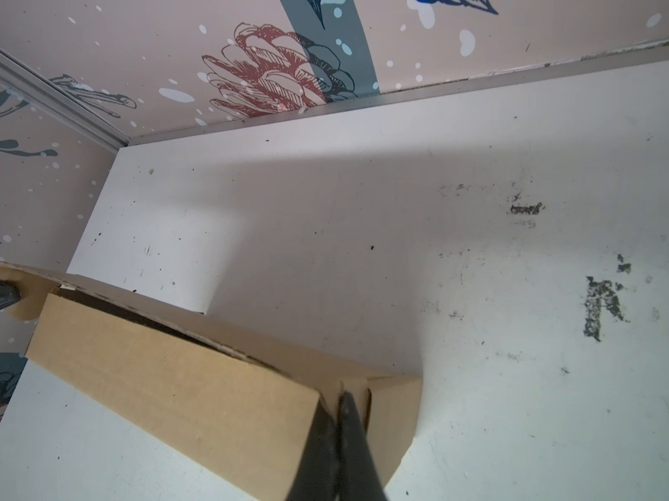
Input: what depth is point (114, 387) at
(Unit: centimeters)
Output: 17.8
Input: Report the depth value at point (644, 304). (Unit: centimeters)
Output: 21.2
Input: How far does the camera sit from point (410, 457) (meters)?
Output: 0.243
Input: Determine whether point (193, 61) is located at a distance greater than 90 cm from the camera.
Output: Nope
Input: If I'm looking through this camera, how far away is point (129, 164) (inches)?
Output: 23.5
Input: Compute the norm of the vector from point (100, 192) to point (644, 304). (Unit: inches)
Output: 36.1
